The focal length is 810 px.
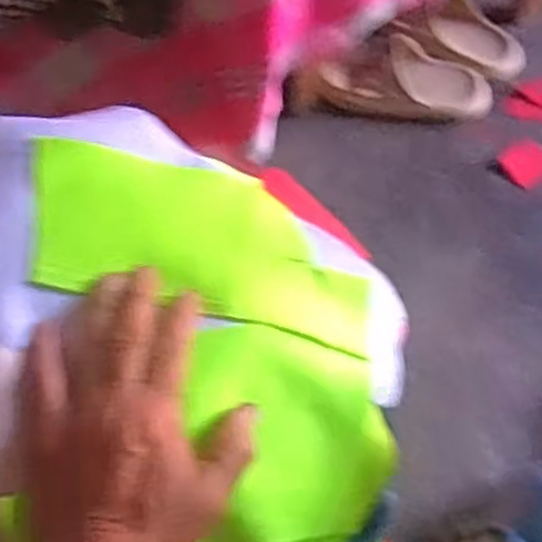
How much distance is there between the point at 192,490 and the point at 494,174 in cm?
77.8

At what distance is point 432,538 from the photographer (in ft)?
2.675

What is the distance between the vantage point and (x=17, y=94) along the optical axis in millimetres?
709

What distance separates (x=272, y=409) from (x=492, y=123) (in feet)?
2.517

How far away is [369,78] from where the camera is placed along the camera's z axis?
1.035 meters

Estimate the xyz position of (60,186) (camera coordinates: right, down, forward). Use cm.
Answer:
(-12.5, -5.0, 46.6)

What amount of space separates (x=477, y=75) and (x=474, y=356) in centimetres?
38.2

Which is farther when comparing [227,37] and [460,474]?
[460,474]

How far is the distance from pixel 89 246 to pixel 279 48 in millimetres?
342

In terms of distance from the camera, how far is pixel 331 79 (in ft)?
3.414

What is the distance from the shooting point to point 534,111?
3.619ft

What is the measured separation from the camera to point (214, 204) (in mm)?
473

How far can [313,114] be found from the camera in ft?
3.458

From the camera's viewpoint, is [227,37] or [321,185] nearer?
[227,37]

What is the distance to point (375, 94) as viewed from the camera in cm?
104.7

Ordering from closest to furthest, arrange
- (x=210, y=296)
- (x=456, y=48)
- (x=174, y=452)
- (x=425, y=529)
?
(x=174, y=452) → (x=210, y=296) → (x=425, y=529) → (x=456, y=48)

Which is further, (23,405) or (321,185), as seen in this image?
(321,185)

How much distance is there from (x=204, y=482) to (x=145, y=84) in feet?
1.484

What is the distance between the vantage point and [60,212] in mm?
457

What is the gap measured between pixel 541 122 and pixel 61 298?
838 mm

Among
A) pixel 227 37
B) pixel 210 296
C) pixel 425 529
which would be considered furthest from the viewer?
pixel 425 529

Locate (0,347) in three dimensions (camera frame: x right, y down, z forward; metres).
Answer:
(-0.144, 0.041, 0.418)

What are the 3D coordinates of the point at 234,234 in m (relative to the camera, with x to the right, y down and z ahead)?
(-0.021, -0.021, 0.464)
